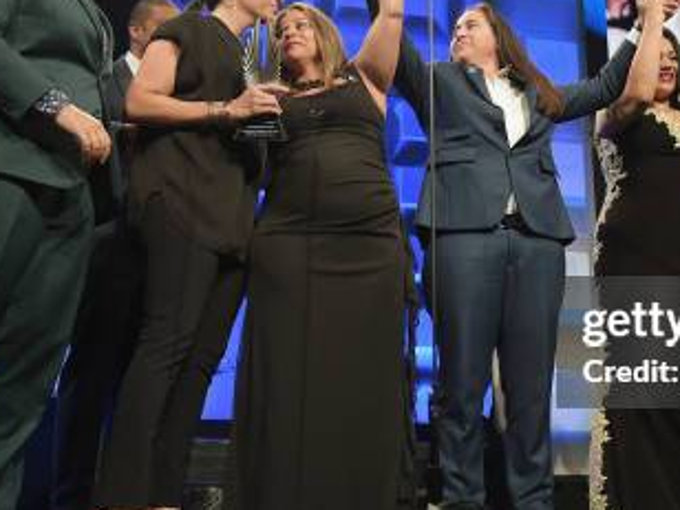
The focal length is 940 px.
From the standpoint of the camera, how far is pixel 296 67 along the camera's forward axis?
2313 mm

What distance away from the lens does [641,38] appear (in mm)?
2511

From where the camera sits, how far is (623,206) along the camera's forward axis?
256 cm

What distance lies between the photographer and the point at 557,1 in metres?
4.46

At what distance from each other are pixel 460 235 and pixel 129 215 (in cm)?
79

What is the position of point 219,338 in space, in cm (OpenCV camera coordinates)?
(-26, 18, 211)

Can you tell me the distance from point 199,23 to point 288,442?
0.96 meters

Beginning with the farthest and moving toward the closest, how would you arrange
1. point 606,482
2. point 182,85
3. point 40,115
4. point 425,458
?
1. point 425,458
2. point 606,482
3. point 182,85
4. point 40,115

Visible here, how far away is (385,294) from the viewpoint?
7.03ft

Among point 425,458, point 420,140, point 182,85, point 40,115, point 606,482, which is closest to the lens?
point 40,115

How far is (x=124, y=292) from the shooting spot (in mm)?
2353

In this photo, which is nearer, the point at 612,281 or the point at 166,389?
the point at 166,389

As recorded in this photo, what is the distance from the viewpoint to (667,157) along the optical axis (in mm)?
2523

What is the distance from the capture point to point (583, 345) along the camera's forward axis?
3912 mm

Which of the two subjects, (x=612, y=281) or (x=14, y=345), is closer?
(x=14, y=345)

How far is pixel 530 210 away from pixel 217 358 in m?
0.85

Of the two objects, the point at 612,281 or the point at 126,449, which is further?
the point at 612,281

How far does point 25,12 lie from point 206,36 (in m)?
0.42

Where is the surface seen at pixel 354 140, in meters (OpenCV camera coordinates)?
(0.03, -0.27, 2.19)

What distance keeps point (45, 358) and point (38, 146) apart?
42 centimetres

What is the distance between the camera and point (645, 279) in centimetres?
251

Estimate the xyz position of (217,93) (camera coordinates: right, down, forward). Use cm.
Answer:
(-27, -36, 211)

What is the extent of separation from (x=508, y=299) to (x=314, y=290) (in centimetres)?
53
